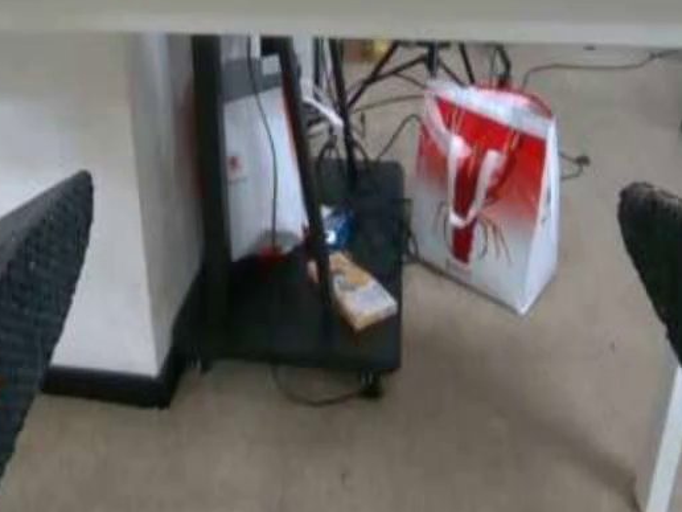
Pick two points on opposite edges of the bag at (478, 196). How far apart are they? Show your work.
Actual span ~ 31.1 cm
Endpoints: (414, 190), (558, 204)
Span in pixels = sqrt((558 - 414)**2 + (204 - 190)**2) = 145 px
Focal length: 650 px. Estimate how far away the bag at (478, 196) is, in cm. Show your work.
Depth = focal length * actual span / span in pixels = 650 * 31.1 / 145 = 139.4 cm
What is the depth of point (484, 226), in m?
1.374
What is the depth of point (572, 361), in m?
1.213
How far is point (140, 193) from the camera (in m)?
1.025
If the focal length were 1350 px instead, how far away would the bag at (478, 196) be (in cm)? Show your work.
Depth = focal length * actual span / span in pixels = 1350 * 31.1 / 145 = 289.6 cm
